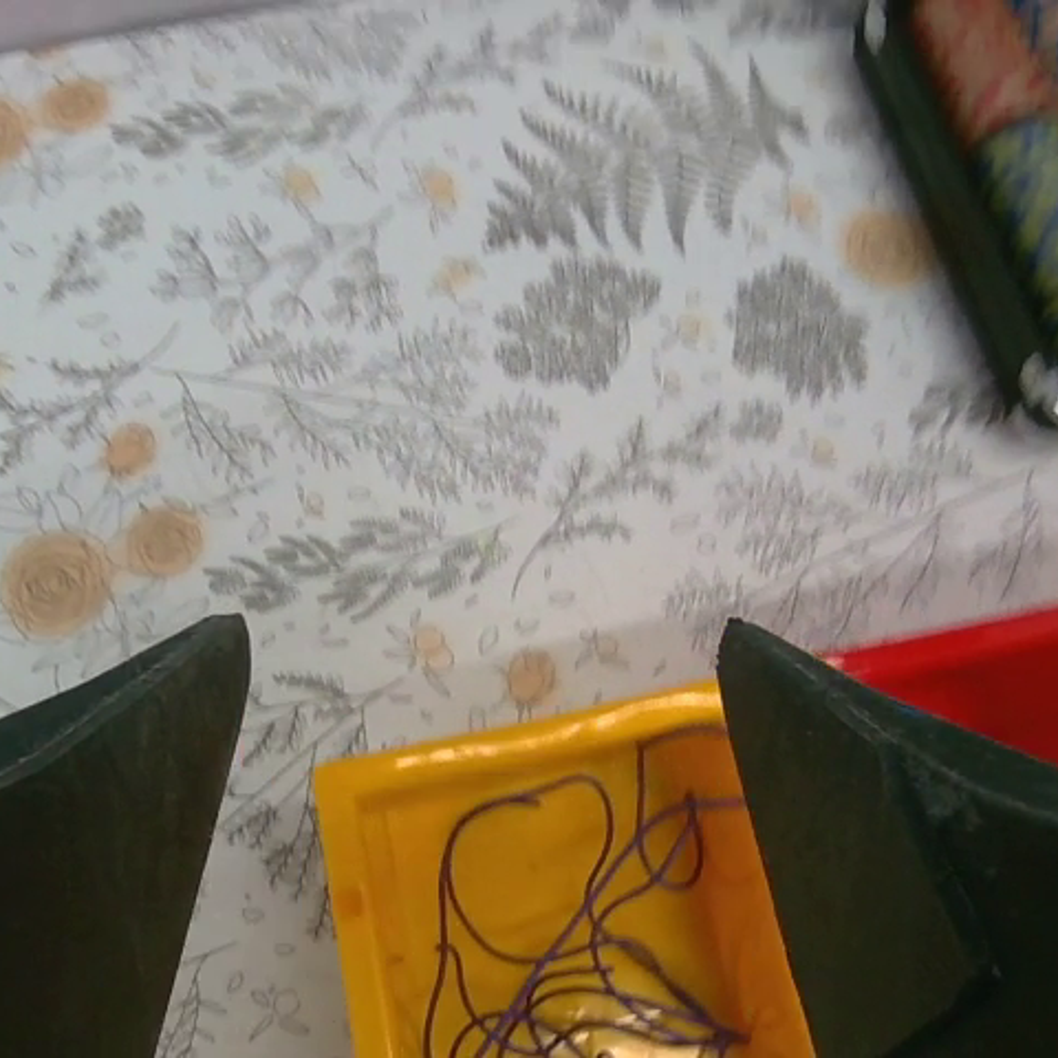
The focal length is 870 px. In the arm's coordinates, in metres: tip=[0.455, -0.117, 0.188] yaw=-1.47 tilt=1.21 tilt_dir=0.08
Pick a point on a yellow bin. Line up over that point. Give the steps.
Yellow bin: at (437, 776)
Where the gripper would land: (461, 739)
Error right in the image ≈ -0.008 m
Error up in the image ≈ -0.017 m
Image right, in the arm's axes = (cos(yaw), sin(yaw)) = (cos(-1.47), sin(-1.47)) = (0.101, -0.995)
Image up, in the arm's axes = (-sin(yaw), cos(yaw)) = (0.995, 0.101)
Move = error right × image right + error up × image up = -0.008 × (0.101, -0.995) + (-0.017) × (0.995, 0.101) = (-0.018, 0.006) m
Goal = tip + move = (0.455, -0.117) + (-0.018, 0.006) = (0.437, -0.111) m
Length of the move = √((-0.018)² + 0.006²) = 0.019 m
Lined up already (within 0.02 m)? 0.019 < 0.02, so yes
